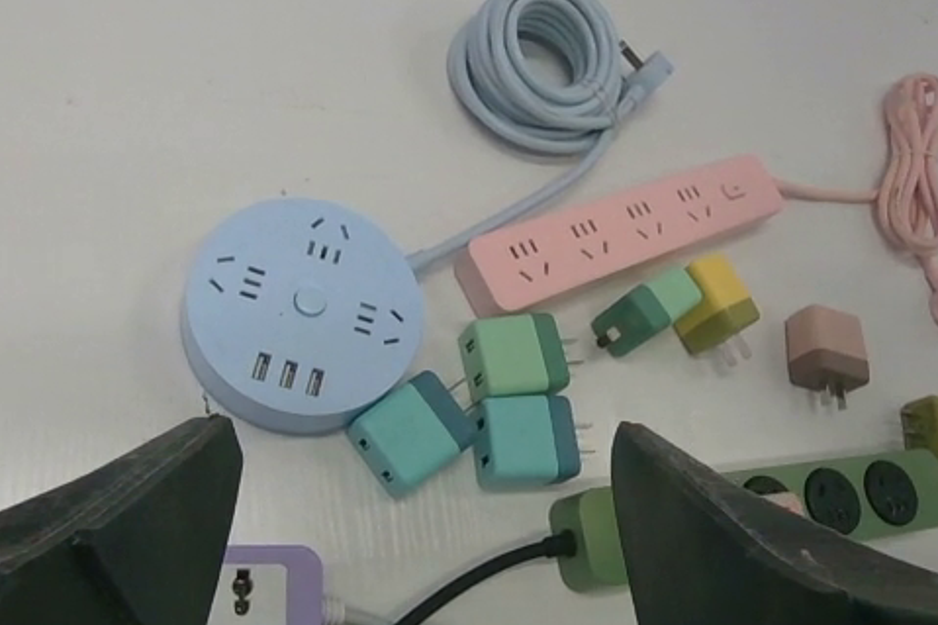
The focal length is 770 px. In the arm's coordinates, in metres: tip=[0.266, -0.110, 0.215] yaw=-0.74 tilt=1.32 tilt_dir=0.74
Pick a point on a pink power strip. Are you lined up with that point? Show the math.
Pink power strip: pixel (523, 263)
Going straight down, the gripper lands at: (284, 558)
Error right in the image ≈ 0.109 m
Error up in the image ≈ 0.155 m
Image right, in the arm's axes = (cos(yaw), sin(yaw)) = (cos(-0.74), sin(-0.74)) = (0.738, -0.674)
Image up, in the arm's axes = (-sin(yaw), cos(yaw)) = (0.674, 0.738)
Move = error right × image right + error up × image up = 0.109 × (0.738, -0.674) + 0.155 × (0.674, 0.738) = (0.185, 0.041) m
New position = tip + move = (0.266, -0.110) + (0.185, 0.041) = (0.451, -0.069) m
Length of the move = √(0.185² + 0.041²) = 0.189 m
Lined up (within 0.02 m)? 0.189 ≥ 0.02, so no
